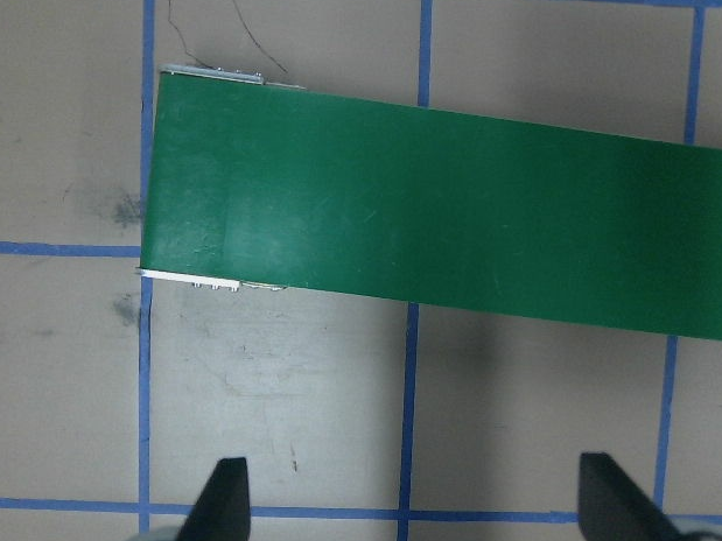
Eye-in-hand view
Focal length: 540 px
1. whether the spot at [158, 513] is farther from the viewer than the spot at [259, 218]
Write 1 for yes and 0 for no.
1
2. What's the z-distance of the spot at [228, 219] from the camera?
That's 41.6 centimetres.
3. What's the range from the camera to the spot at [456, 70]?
That's 47.7 centimetres.
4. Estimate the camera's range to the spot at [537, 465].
I'd say 50.0 centimetres.
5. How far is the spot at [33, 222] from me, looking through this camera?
Close to 48.3 centimetres.
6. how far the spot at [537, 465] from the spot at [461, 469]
Close to 7.1 centimetres.
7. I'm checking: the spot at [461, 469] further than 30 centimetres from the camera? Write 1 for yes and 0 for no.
1
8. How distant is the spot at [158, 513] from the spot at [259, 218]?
Best guess: 29.9 centimetres.
